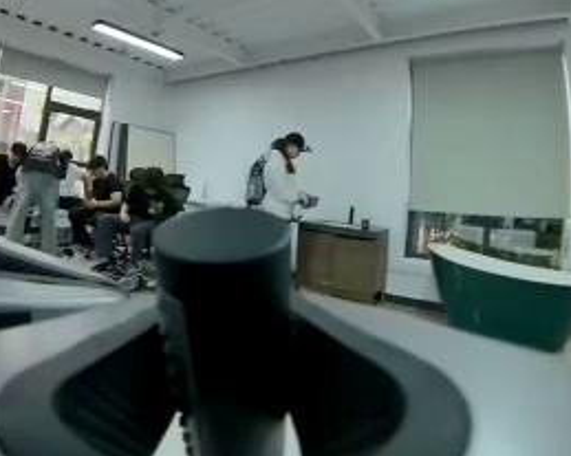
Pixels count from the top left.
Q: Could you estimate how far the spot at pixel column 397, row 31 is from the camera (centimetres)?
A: 300 cm
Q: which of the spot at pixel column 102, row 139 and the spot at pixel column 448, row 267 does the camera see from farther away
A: the spot at pixel column 102, row 139
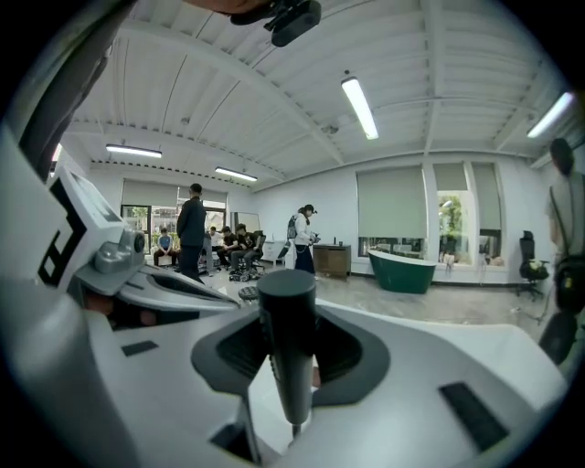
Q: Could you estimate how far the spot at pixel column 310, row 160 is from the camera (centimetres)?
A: 333 cm
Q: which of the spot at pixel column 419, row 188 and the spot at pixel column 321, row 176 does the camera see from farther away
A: the spot at pixel column 321, row 176
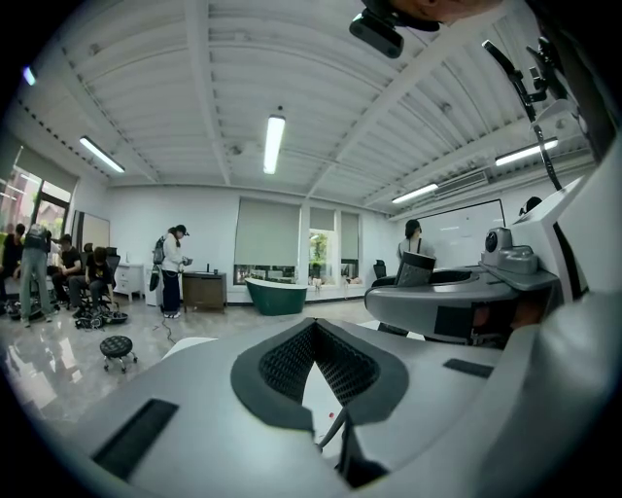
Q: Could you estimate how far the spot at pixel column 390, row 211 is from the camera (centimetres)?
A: 452 cm
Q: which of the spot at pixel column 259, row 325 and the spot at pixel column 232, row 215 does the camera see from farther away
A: the spot at pixel column 232, row 215
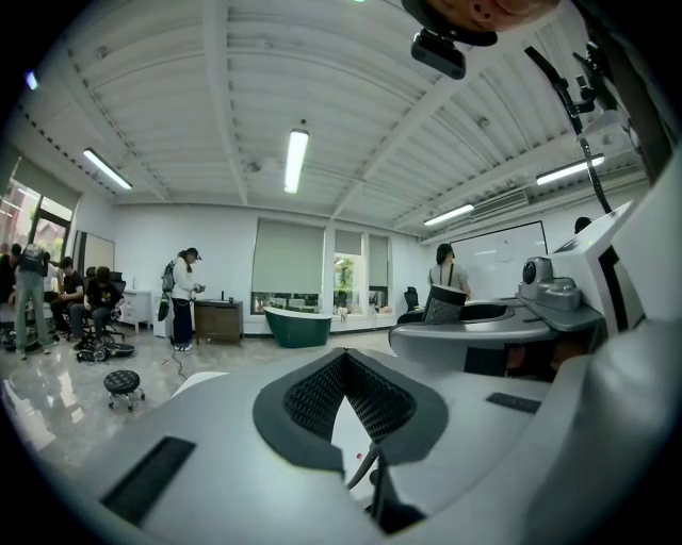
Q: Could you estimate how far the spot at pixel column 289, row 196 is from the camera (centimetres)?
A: 311 cm
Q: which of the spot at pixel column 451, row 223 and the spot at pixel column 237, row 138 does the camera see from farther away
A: the spot at pixel column 451, row 223
